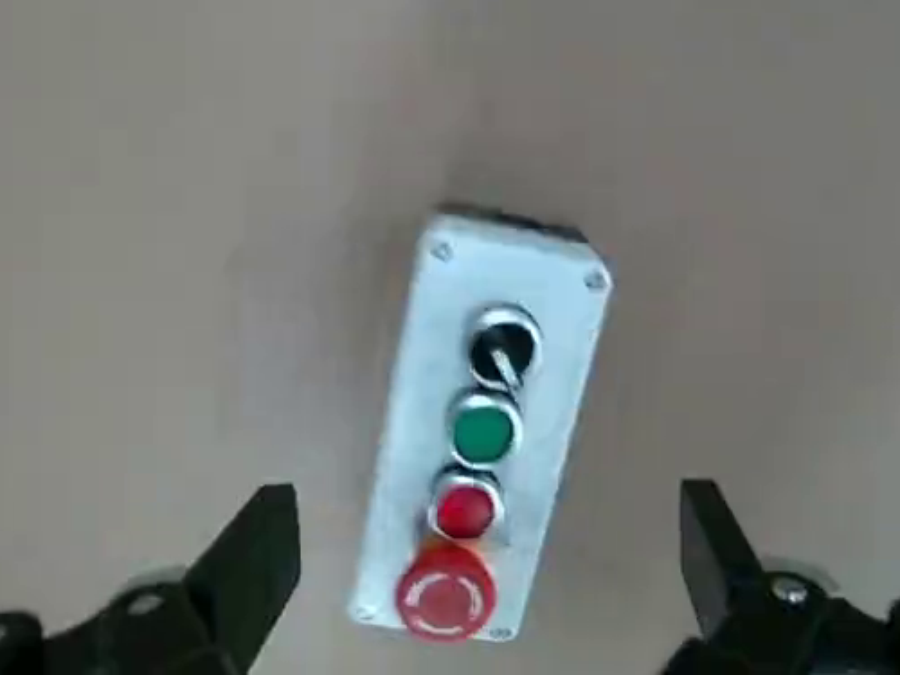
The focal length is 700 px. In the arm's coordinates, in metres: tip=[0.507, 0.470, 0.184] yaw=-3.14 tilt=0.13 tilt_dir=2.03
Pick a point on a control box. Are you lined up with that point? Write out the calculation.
Control box: pixel (508, 292)
Going straight down, the gripper lands at: (494, 338)
Gap right in the image ≈ 0.006 m
Gap up in the image ≈ 0.014 m
Image right, in the arm's axes = (cos(yaw), sin(yaw)) = (cos(-3.14), sin(-3.14)) = (-1.000, -0.002)
Image up, in the arm's axes = (-sin(yaw), cos(yaw)) = (0.002, -1.000)
Move = gap right × image right + gap up × image up = 0.006 × (-1.000, -0.002) + 0.014 × (0.002, -1.000) = (-0.006, -0.014) m
Goal = tip + move = (0.507, 0.470) + (-0.006, -0.014) = (0.501, 0.456) m
Distance to move = √((-0.006)² + (-0.014)²) = 0.015 m
Lined up (within 0.02 m)? 0.015 < 0.02, so yes
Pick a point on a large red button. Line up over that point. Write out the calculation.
Large red button: pixel (445, 594)
Going straight down, the gripper lands at: (494, 338)
Gap right in the image ≈ -0.020 m
Gap up in the image ≈ -0.096 m
Image right, in the arm's axes = (cos(yaw), sin(yaw)) = (cos(-3.14), sin(-3.14)) = (-1.000, -0.002)
Image up, in the arm's axes = (-sin(yaw), cos(yaw)) = (0.002, -1.000)
Move = gap right × image right + gap up × image up = -0.020 × (-1.000, -0.002) + (-0.096) × (0.002, -1.000) = (0.020, 0.096) m
Goal = tip + move = (0.507, 0.470) + (0.020, 0.096) = (0.527, 0.566) m
Distance to move = √(0.020² + 0.096²) = 0.098 m
Already lined up (within 0.02 m)? 0.098 ≥ 0.02, so no
